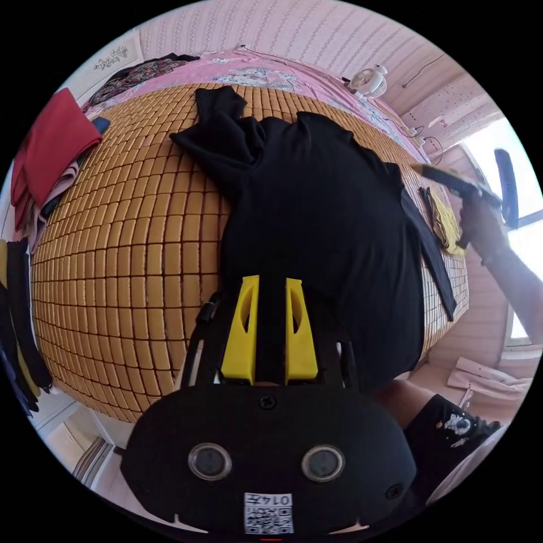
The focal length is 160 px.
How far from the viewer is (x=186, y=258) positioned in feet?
0.624

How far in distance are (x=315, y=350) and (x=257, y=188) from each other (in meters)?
0.233

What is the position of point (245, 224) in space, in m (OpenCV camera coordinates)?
(-0.040, -0.073, 0.212)

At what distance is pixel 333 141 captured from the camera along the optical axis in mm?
296

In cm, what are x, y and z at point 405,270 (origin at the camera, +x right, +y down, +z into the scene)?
(30.6, -1.6, 29.7)

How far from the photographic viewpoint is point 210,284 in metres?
0.196

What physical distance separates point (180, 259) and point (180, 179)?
0.133m

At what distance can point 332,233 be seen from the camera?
25.0cm

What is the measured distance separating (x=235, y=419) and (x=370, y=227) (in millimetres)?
350

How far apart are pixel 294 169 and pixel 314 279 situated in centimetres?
19.9

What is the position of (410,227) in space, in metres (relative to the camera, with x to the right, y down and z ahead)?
(0.360, -0.133, 0.316)

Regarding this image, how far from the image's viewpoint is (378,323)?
0.255 metres

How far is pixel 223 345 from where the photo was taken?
7.1cm

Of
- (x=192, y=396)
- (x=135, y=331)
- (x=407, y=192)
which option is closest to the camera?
(x=192, y=396)

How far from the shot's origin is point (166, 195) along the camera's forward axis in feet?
0.622

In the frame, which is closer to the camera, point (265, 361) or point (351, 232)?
point (265, 361)

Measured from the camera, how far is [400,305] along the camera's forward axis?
0.279 metres

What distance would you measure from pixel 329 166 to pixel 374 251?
19.9cm

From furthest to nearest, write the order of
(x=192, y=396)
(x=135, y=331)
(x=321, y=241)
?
(x=321, y=241)
(x=135, y=331)
(x=192, y=396)

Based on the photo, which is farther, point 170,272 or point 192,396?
point 170,272

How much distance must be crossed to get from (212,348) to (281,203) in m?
0.223

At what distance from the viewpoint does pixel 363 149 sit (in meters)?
0.319

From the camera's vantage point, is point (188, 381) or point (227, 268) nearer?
point (188, 381)
